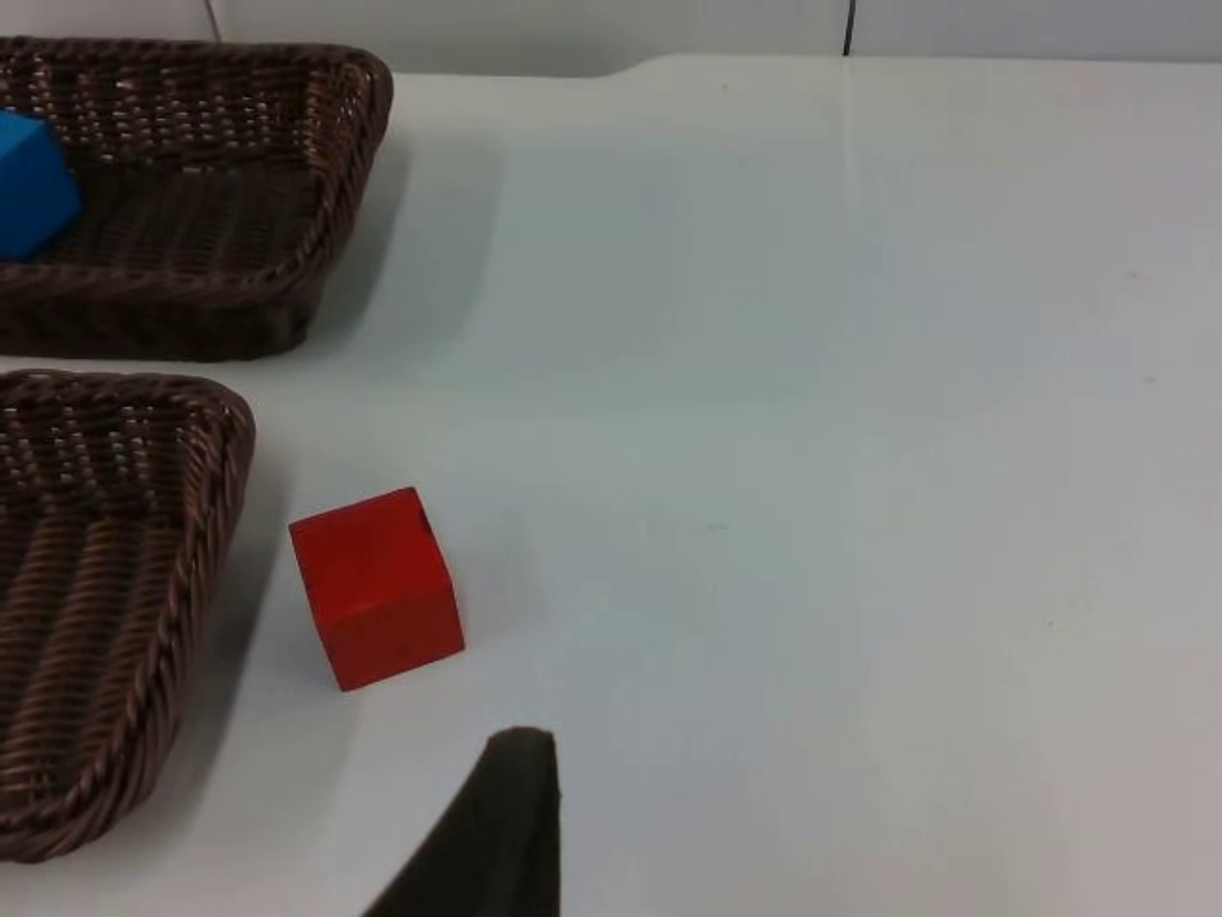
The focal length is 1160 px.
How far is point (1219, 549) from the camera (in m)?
0.47
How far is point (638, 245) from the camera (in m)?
0.60
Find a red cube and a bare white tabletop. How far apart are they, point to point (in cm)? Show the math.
Red cube: at (375, 589), depth ≈ 41.0 cm
Bare white tabletop: at (858, 476), depth ≈ 50.0 cm
Offset in the image plane ≈ 19.4 cm
Depth offset = 50.0 − 41.0 = 9.0 cm
Distance = √(offset in the image plane² + depth offset²) = √(19.4² + 9.0²) = 21.4 cm
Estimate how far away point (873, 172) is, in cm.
63.8
